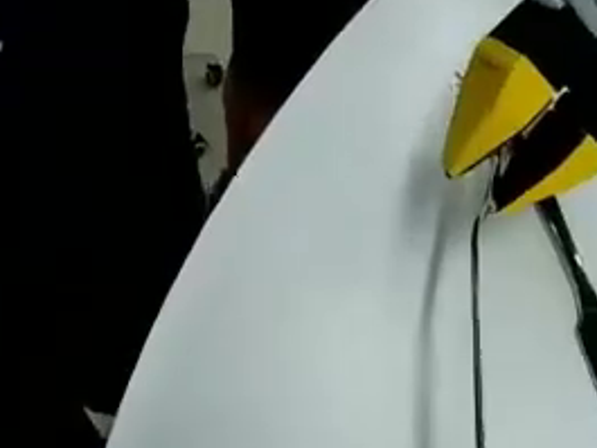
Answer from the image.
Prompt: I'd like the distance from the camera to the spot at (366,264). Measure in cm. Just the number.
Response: 18.9

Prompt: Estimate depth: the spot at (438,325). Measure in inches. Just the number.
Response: 6.9

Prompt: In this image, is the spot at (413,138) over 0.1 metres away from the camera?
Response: Yep.

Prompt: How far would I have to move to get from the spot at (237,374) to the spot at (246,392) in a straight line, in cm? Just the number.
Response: 0.7

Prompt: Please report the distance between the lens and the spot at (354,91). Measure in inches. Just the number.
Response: 10.3

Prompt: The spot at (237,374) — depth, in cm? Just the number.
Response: 15.6

